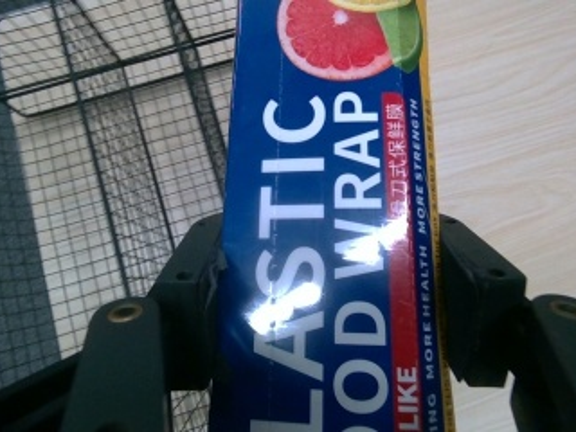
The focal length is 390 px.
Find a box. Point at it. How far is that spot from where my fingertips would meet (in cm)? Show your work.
Where the fingertips would meet: pixel (319, 242), depth: about 11.4 cm
Box: pixel (330, 324), depth: about 8.1 cm
Ahead = object depth - fingertip depth = 8.1 - 11.4 = -3.3 cm
Right of the fingertips: about -0.1 cm
Down from the fingertips: about 1.5 cm
Total distance = sqrt(ahead^2 + right^2 + down^2) = sqrt((-3.3)^2 + (-0.1)^2 + 1.5^2) = 3.6 cm
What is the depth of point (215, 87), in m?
0.402
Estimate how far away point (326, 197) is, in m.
0.088
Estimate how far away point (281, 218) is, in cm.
8.8
